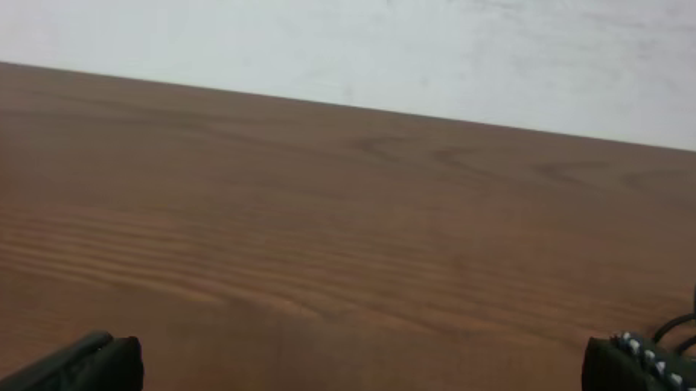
Input: How much is the distance from point (415, 63) to point (67, 146), in cm? Just the number.
Output: 37.5
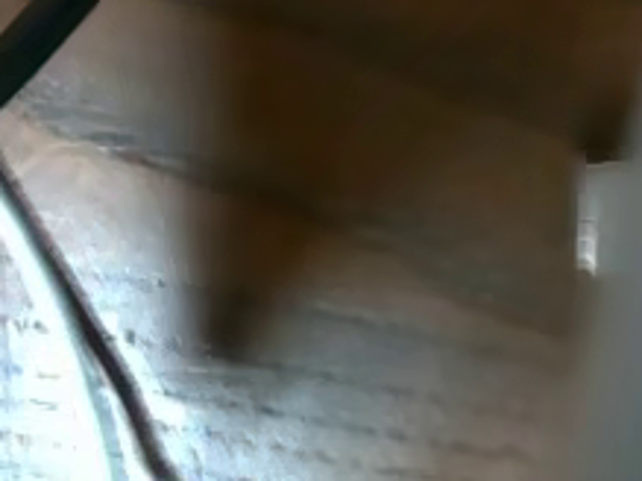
Input: How much is the distance from point (16, 65) to point (590, 224), in cm? Just the number.
Output: 6.2
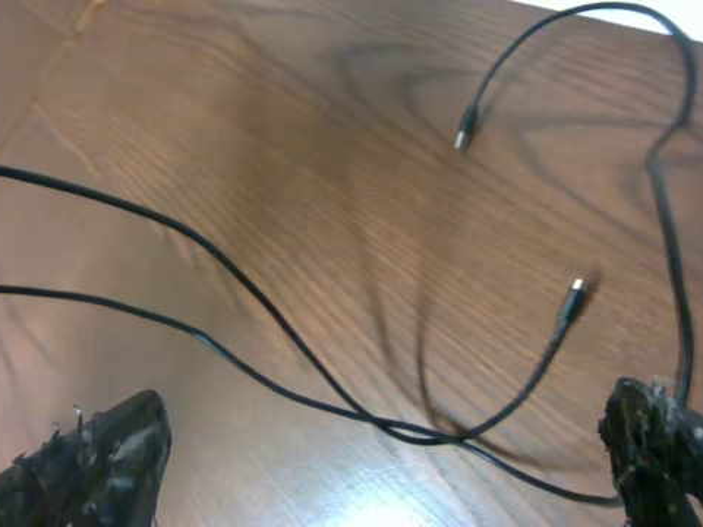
Input: How much is the distance from point (378, 249) to point (358, 248), in cm? Just the number.
Output: 1.9
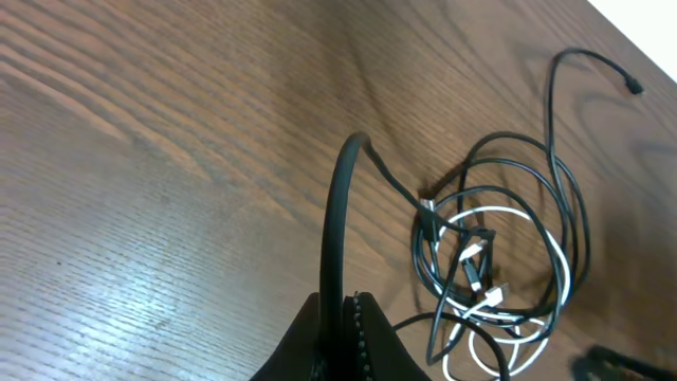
Input: How much is the distance from point (486, 199) to point (67, 255), in cm? Just the number.
Output: 34.7
